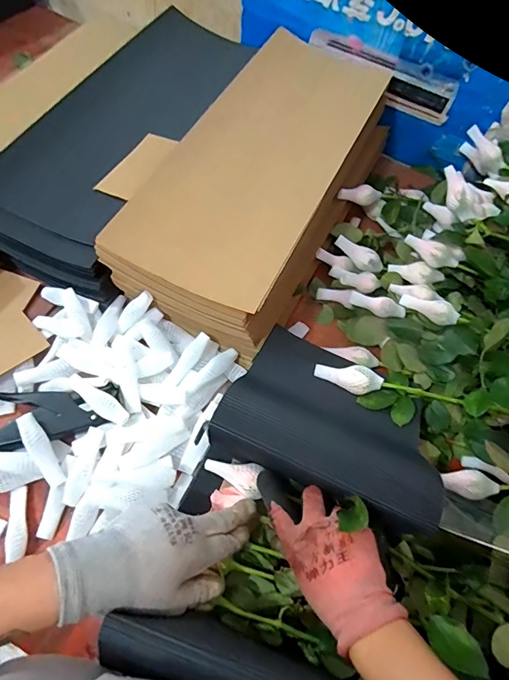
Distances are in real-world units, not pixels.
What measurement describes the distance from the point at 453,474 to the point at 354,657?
9.40 inches

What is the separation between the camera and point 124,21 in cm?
89.5

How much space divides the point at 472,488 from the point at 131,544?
0.379 m

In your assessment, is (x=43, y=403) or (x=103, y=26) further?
(x=103, y=26)

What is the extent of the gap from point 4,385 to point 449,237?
25.51 inches

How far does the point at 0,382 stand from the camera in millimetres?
529

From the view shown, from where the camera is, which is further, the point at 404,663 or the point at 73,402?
the point at 73,402

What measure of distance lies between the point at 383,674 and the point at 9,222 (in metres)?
0.633

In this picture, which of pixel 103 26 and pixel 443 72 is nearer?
pixel 443 72

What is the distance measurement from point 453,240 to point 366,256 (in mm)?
126

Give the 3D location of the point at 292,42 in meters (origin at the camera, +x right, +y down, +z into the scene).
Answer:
(0.067, -0.526, 0.739)

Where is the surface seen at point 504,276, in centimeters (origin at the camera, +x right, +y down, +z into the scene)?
(33.1, -8.3, 55.1)

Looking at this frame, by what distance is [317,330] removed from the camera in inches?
25.15

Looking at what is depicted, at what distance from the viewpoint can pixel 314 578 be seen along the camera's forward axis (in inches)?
13.99

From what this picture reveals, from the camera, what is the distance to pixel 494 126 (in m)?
0.724

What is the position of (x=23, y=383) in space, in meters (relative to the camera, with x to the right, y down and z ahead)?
(-0.295, 0.055, 0.533)

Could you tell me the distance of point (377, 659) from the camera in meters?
0.321

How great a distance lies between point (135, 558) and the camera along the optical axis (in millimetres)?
325

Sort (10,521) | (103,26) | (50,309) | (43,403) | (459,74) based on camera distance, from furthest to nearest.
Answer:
(103,26), (459,74), (50,309), (43,403), (10,521)

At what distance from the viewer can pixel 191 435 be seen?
0.512 m

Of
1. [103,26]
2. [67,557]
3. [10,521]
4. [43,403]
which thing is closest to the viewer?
[67,557]

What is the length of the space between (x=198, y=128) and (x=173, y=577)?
1.818ft

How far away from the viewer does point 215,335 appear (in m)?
0.576
